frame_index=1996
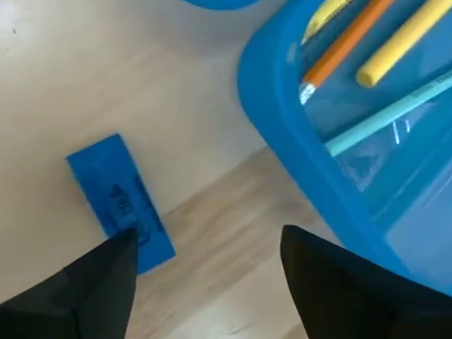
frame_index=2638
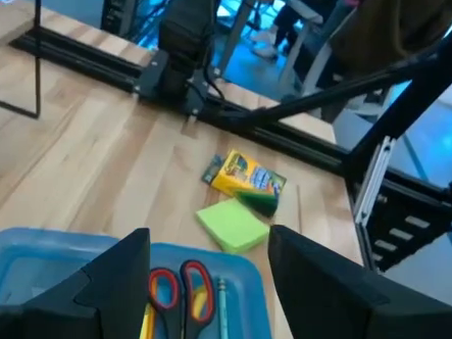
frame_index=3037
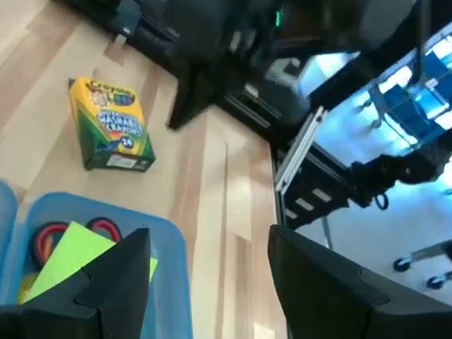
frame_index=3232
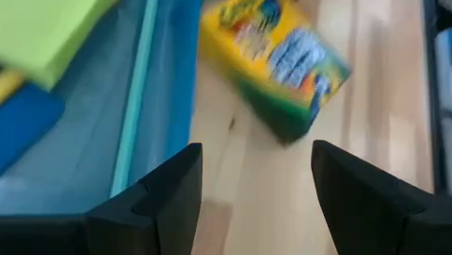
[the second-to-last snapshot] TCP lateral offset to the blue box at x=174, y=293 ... left: 1.5 centimetres
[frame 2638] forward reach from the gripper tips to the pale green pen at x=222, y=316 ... 19.2 centimetres
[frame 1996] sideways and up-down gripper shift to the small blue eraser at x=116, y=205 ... left: 3.3 centimetres, up: 0.7 centimetres
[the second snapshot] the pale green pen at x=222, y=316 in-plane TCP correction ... right: 3.7 centimetres, down: 20.2 centimetres
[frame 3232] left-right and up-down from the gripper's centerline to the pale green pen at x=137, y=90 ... left: 6.4 centimetres, up: 0.1 centimetres
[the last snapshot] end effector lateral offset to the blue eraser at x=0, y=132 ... left: 11.6 centimetres
